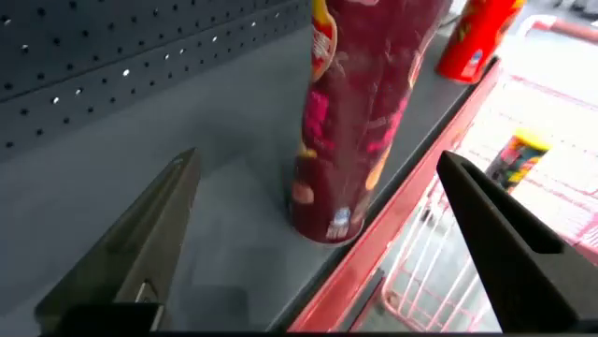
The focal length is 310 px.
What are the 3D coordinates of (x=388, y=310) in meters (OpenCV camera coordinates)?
(0.308, 0.451, 1.028)

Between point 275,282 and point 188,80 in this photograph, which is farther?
point 188,80

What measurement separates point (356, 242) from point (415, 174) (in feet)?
0.342

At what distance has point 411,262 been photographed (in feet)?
3.863

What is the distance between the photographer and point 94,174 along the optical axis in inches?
10.67

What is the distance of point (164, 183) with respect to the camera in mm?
98

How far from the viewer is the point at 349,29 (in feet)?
0.458

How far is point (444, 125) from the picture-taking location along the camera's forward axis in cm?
36.4

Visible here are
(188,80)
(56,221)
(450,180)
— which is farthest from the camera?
(188,80)

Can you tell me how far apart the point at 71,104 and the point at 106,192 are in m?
0.109

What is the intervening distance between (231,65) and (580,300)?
0.425 meters

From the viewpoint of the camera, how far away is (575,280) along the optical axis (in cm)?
7.0

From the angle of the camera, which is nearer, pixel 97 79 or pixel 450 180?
pixel 450 180

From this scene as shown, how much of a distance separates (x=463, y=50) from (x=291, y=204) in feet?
1.127

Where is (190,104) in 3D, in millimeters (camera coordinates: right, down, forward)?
(-124, -84, 349)

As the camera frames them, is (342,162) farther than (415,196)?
No

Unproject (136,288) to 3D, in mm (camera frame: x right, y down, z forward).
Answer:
(-38, 26, 72)

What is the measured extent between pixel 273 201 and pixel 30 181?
212 mm

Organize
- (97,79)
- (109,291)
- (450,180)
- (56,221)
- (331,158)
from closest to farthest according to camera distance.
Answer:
(109,291) < (450,180) < (331,158) < (56,221) < (97,79)

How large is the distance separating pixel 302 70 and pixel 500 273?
0.382m

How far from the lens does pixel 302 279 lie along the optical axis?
0.712ft

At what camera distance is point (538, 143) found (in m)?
0.543

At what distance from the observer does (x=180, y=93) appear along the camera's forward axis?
36.2 cm
